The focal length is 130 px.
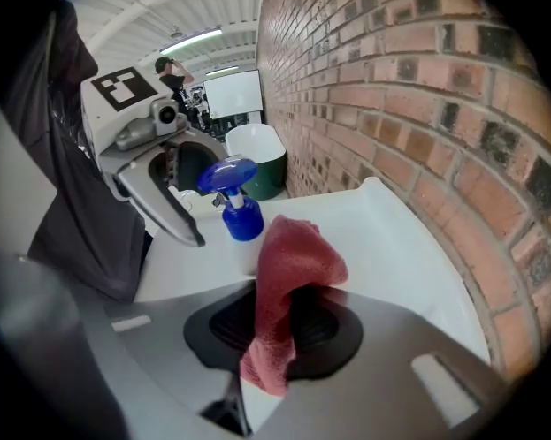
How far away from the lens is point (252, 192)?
146.1cm

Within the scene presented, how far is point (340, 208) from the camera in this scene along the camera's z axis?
26.7cm

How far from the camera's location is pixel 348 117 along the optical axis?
0.290 m

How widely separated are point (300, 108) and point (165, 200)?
84.5 centimetres

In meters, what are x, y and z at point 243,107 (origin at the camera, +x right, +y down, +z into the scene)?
(-0.698, -2.469, 2.342)

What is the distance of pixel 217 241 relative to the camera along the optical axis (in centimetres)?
24.2

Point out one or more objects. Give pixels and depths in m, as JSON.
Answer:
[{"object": "red terry cloth", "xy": [290, 256], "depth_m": 0.085}]

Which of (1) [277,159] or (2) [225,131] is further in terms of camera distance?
(2) [225,131]

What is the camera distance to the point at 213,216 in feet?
0.909

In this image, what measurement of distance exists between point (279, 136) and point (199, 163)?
5.433 ft

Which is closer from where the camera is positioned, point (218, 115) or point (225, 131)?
point (218, 115)

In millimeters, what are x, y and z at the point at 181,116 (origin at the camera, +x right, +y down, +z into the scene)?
(-99, -109, 101)

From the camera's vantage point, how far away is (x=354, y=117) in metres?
0.266

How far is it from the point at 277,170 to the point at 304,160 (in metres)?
0.543

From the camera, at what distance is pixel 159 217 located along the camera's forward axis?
0.080m

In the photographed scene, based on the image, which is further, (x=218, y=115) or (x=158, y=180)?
(x=218, y=115)

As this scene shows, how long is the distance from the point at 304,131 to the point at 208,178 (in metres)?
0.765

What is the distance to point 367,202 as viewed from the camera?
0.834ft
